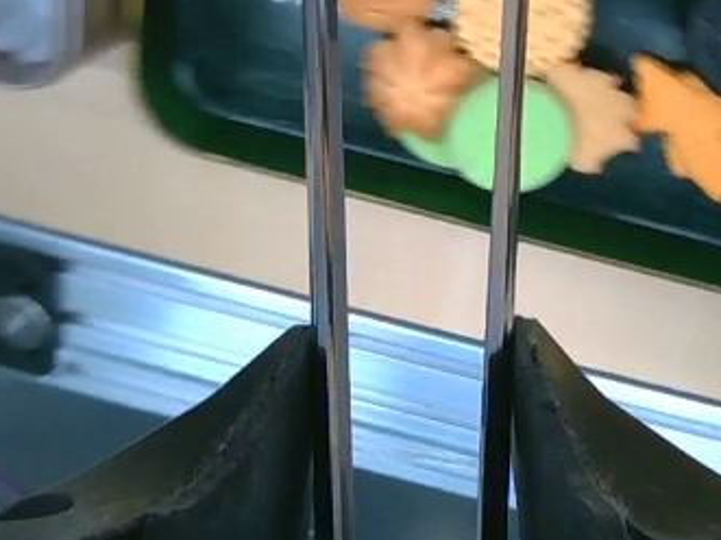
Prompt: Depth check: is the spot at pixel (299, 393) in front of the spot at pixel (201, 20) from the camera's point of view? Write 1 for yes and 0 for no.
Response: 1

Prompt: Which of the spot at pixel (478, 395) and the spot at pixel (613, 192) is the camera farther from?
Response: the spot at pixel (478, 395)

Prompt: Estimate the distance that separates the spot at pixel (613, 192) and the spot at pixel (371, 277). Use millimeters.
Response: around 110 millimeters

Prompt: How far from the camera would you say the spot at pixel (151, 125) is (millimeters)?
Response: around 364 millimeters

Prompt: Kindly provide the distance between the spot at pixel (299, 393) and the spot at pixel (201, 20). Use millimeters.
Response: around 242 millimeters

